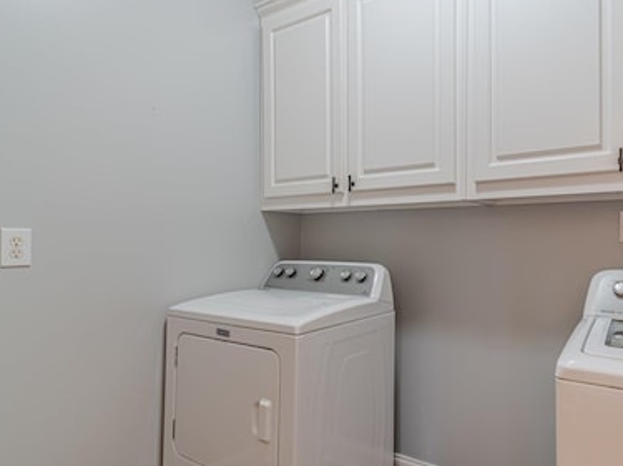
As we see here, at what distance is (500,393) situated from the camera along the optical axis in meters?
1.66

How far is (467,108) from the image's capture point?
148 centimetres

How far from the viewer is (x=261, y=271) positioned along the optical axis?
224 cm

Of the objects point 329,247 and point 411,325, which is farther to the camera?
point 329,247

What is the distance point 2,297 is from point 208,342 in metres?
0.63

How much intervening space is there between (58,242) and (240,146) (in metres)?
0.88

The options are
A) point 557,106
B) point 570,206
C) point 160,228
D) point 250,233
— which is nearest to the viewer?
point 557,106

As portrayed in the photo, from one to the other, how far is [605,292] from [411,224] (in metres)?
0.93

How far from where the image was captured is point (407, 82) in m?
1.65

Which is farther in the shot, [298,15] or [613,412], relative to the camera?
[298,15]

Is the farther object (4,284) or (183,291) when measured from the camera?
(183,291)

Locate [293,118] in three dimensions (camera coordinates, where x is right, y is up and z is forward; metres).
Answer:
(-0.06, 0.53, 2.04)

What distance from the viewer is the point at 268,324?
142 centimetres

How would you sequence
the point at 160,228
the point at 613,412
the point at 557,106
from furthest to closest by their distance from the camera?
the point at 160,228
the point at 557,106
the point at 613,412

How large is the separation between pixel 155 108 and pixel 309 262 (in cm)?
92

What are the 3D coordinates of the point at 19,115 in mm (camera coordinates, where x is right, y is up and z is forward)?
(-901, 364, 1528)

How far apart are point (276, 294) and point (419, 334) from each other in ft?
2.32

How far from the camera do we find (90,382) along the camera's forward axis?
1.63 m

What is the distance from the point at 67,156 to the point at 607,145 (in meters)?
1.78

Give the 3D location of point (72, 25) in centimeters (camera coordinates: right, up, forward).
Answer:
(-80, 71, 165)

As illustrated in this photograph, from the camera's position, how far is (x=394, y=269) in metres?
2.05

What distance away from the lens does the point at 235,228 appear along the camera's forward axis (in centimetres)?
211

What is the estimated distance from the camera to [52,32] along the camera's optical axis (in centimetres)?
161
